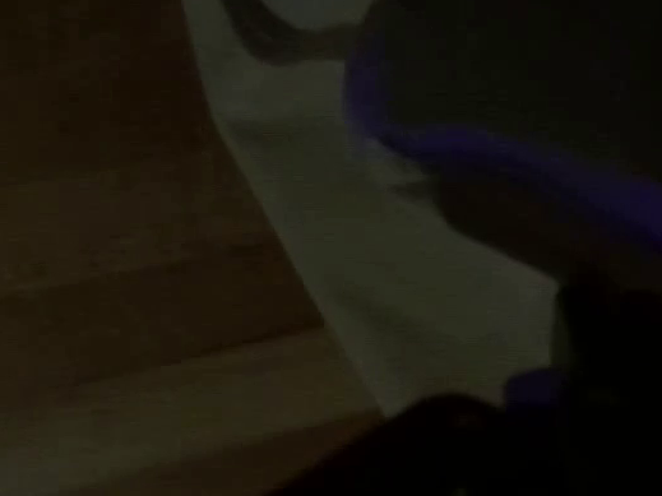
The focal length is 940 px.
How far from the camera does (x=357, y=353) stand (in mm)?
247

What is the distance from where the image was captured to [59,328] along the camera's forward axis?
0.795ft

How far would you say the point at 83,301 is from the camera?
0.242 meters

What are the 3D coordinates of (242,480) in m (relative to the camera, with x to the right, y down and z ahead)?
(-0.023, 0.062, 0.255)

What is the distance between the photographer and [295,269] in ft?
0.801

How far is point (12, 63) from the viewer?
0.750 ft

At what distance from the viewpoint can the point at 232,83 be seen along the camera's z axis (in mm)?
230

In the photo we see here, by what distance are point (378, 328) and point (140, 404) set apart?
6.4cm

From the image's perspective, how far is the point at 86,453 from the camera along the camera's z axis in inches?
9.82

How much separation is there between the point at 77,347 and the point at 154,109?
0.207ft

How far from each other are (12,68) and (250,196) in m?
0.062

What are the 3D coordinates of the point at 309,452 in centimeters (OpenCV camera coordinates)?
(-0.5, 5.5, 25.6)

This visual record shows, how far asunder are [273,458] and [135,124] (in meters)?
0.094

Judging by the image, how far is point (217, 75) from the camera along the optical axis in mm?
230

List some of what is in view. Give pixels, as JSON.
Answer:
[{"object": "cloth", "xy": [435, 278]}]

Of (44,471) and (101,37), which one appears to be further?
(44,471)
